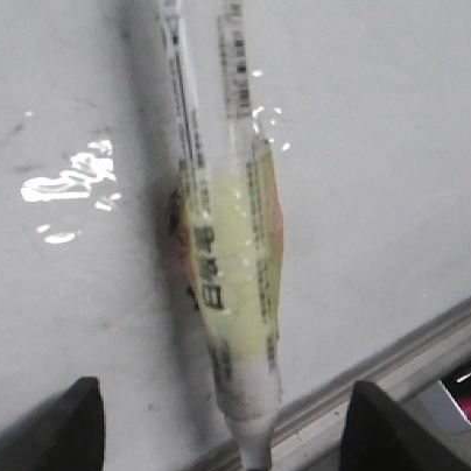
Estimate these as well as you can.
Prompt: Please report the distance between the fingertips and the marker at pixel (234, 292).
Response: 2.6 centimeters

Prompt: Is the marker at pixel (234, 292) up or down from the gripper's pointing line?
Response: up

